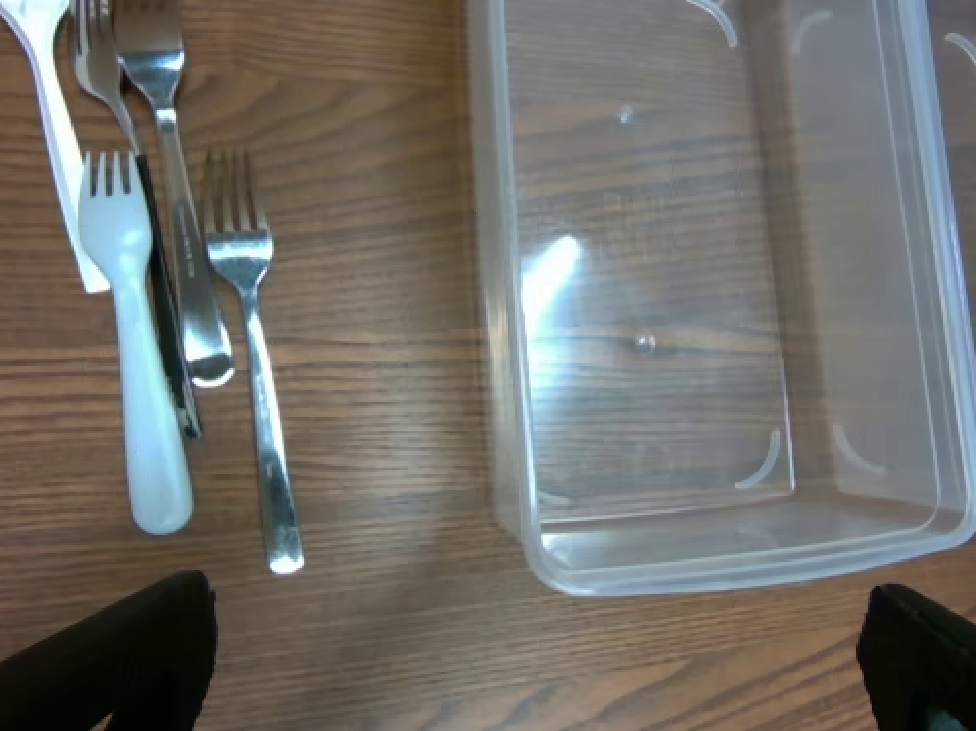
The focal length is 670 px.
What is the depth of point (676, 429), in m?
0.332
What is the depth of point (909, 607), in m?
0.083
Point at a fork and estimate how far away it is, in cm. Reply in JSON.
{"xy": [237, 231], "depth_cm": 27.9}
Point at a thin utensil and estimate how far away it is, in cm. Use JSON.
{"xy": [115, 211], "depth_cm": 26.4}
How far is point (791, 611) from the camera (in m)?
0.337
